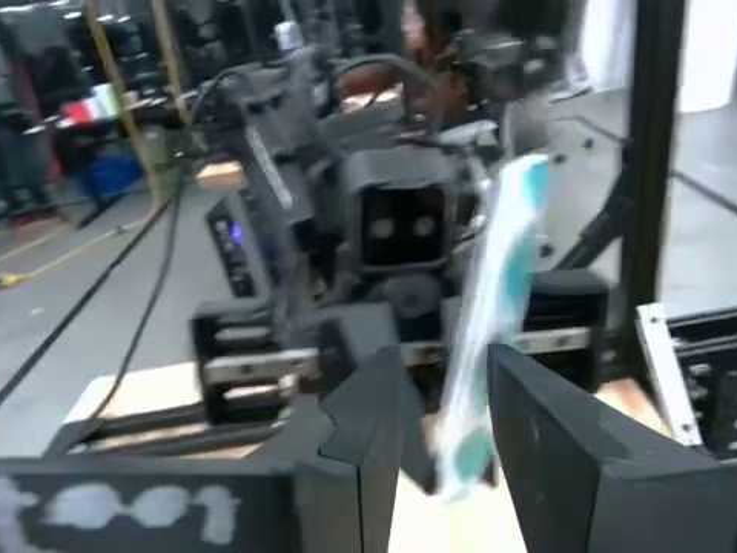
Q1. What depth would a depth sensor at the camera report for the teal-handled utensil at pixel (490, 292)? Answer in meters.
A1. 0.1

Q2. ok so the point at (95, 369) and the point at (66, 166), which one is further away from the camera in this shot
A2. point at (66, 166)

Q3. Estimate the camera's range to the point at (89, 260). Answer in meters.
A3. 3.4

Q4. For the point at (46, 390) and the point at (651, 131), how much farther from the camera is the first? Answer in meters.
A4. 1.8

Q5. In this picture, how far from the camera is the point at (68, 257)? Answer in meters.
A5. 3.5

Q6. So how far away from us is the point at (76, 332) in this picture? Answer in meters.
A6. 2.6

